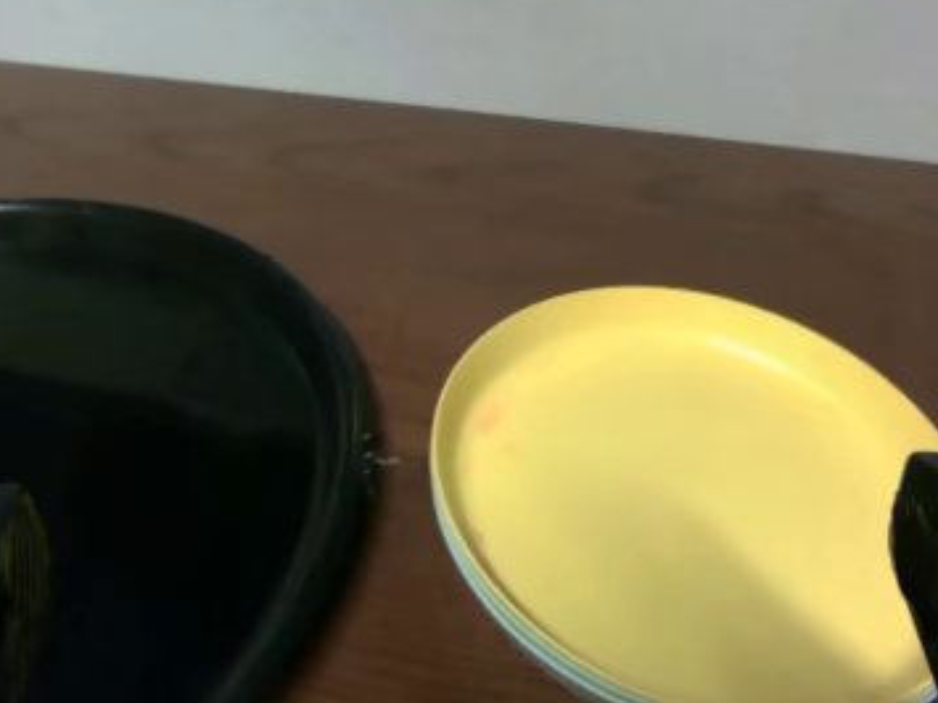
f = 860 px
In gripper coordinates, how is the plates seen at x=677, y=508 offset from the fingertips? 83 millimeters right, then 150 millimeters down, then 168 millimeters forward.
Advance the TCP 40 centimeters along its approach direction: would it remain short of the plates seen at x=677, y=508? No.
